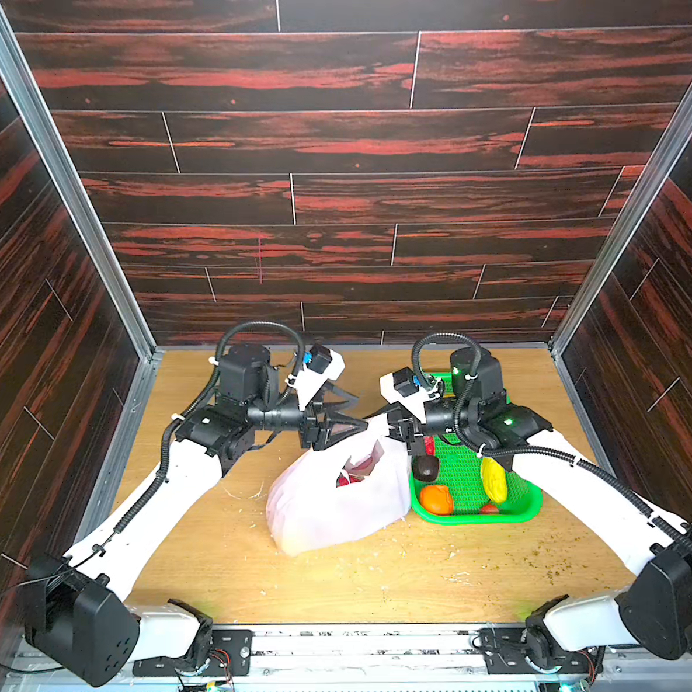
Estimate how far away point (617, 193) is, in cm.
90.7
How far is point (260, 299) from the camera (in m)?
1.114
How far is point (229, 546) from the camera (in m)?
0.881
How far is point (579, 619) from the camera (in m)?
0.583
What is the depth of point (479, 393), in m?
0.593
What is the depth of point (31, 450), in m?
0.790
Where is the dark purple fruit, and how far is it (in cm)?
(425, 468), 92.5 cm
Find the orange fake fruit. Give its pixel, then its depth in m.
(437, 499), 0.867 m
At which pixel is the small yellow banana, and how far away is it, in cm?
(496, 487), 89.7 cm
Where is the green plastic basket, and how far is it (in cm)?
(468, 487), 94.0 cm
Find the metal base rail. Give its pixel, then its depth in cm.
(287, 665), 74.0 cm
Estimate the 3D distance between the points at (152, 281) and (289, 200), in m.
0.422
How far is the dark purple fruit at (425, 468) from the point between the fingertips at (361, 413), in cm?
32.5
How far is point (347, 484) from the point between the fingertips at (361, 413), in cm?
11.7
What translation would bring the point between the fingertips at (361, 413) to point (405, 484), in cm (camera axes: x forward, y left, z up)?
7.7, -8.2, -12.9
